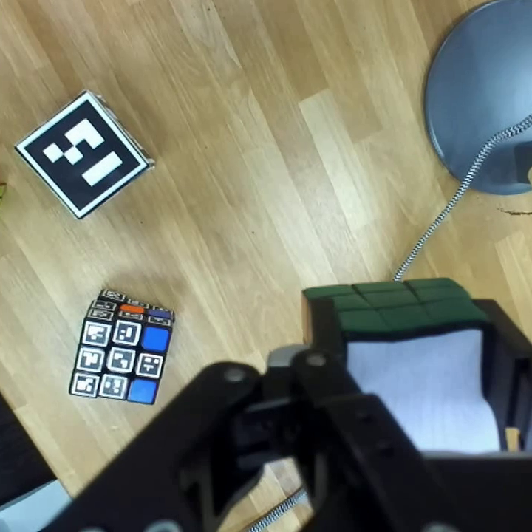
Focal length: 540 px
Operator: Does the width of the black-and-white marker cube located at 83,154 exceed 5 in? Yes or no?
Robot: No.
